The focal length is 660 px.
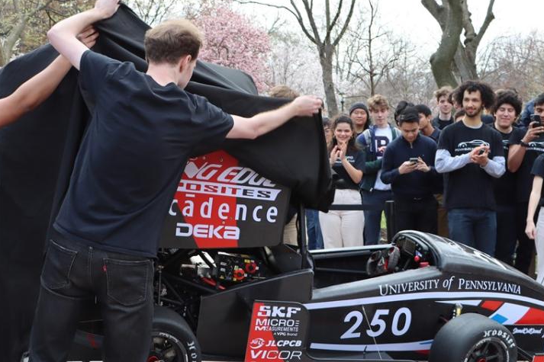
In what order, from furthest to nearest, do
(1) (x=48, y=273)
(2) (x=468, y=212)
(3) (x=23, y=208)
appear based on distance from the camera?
(2) (x=468, y=212) → (3) (x=23, y=208) → (1) (x=48, y=273)

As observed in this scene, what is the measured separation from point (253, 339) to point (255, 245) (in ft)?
1.71

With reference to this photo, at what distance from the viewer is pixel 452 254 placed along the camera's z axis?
4.42m

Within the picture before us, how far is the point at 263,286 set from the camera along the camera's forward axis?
12.3ft

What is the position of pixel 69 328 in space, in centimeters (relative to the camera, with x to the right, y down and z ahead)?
(-88, 65, 280)

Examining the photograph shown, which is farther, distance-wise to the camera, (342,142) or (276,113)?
(342,142)

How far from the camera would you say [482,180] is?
21.6 ft

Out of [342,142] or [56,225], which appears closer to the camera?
[56,225]

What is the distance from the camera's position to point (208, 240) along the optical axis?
3.56 m

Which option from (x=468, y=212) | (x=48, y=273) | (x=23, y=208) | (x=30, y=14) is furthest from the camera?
(x=30, y=14)

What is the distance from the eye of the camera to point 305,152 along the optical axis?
11.8 feet

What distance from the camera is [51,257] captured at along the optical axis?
2.78 m

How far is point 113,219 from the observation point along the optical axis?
2.72 meters

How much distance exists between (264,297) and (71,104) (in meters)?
1.51

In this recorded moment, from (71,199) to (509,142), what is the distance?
5420 mm

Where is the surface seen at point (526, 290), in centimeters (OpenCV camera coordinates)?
(169, 74, 457)

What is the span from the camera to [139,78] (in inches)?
108

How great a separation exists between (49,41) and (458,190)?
181 inches

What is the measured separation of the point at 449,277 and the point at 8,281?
2.68 m

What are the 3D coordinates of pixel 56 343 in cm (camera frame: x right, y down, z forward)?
(-93, 70, 277)

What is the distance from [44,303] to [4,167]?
3.00 feet

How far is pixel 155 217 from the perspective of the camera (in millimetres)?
2821

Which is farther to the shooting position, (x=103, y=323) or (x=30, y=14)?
(x=30, y=14)
